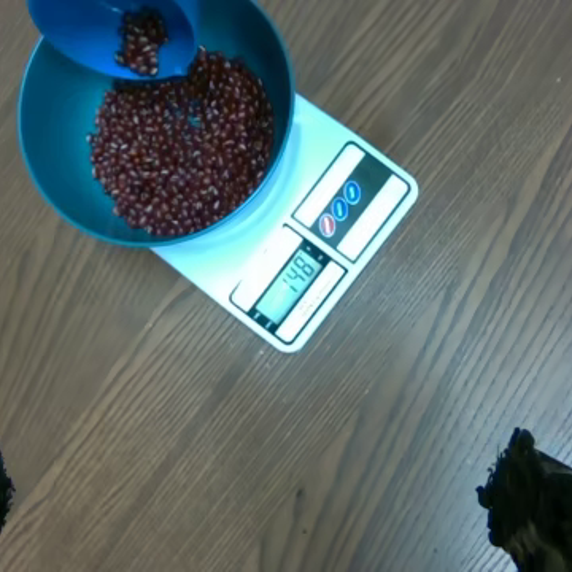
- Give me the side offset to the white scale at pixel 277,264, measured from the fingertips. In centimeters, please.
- For the white scale at pixel 277,264: 1.2 centimeters to the right.
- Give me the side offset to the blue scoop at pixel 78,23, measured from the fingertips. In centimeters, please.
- For the blue scoop at pixel 78,23: 10.3 centimeters to the left.
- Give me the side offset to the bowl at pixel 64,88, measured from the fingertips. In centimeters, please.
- For the bowl at pixel 64,88: 12.7 centimeters to the left.
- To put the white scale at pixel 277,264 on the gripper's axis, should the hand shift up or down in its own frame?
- In the end effector's frame, the vertical direction toward the white scale at pixel 277,264 is down.
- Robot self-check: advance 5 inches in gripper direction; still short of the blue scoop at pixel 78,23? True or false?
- True
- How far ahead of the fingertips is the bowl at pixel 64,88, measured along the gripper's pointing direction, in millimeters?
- 286 millimeters from the fingertips.
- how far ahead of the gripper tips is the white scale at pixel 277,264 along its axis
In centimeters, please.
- 26.3 centimeters forward.
